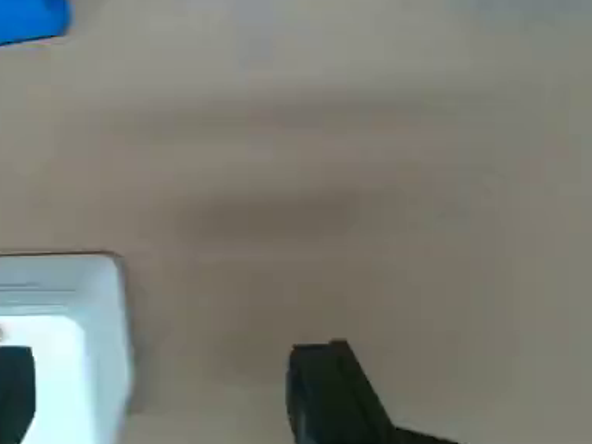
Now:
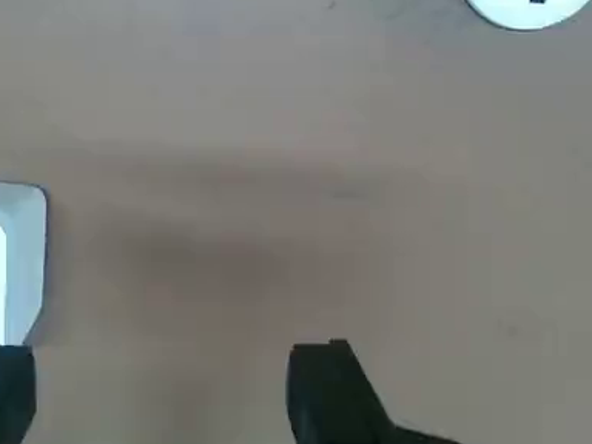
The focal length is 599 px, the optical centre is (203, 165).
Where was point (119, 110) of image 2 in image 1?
[180, 160]
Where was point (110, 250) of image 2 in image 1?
[193, 309]
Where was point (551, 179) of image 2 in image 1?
out of view
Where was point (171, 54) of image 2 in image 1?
[228, 91]
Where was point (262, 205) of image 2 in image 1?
[355, 241]
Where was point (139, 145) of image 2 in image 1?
[208, 195]
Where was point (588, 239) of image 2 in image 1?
out of view
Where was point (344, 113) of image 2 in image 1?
[436, 125]
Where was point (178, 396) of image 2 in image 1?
out of view
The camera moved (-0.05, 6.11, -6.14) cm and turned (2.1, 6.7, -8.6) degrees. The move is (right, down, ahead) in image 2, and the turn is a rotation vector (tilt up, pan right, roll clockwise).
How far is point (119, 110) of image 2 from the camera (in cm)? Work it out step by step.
Same point in image 1: (180, 160)
Lens distortion: small
With the camera's turn undone = (180, 160) rotated by (-2.1, -6.7, 8.6) degrees = (109, 173)
Disparity in y = 173 - 110 = 63 px
Pixels from centre = 173 - 165 = 8 px
Depth = (focal length * move down - pixels from centre * move ahead) / disparity = (599 * 6.11 - 8 * (-6.14)) / 63 = (3659.89 - (-49.12)) / 63 = 3709.01 / 63 = 58.9 cm
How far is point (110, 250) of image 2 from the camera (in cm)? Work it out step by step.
Same point in image 1: (193, 309)
Lens distortion: small
With the camera's turn undone = (193, 309) rotated by (-2.1, -6.7, 8.6) degrees = (99, 326)
Disparity in y = 326 - 250 = 76 px
Pixels from centre = 326 - 165 = 161 px
Depth = (focal length * move down - pixels from centre * move ahead) / disparity = (599 * 6.11 - 161 * (-6.14)) / 76 = (3659.89 - (-988.54)) / 76 = 4648.43 / 76 = 61.2 cm
